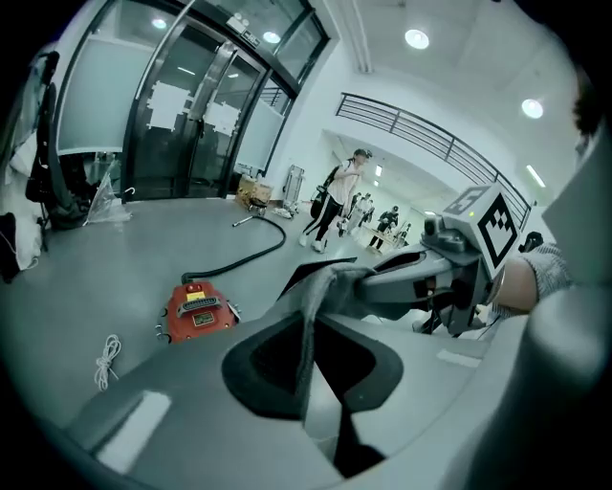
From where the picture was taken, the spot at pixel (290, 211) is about 341 centimetres away.
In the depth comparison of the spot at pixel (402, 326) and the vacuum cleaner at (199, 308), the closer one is the vacuum cleaner at (199, 308).
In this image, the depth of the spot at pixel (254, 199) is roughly 246 centimetres.
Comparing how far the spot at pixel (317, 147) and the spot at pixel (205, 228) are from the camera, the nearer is the spot at pixel (205, 228).
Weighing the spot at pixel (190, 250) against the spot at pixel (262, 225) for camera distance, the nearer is the spot at pixel (190, 250).
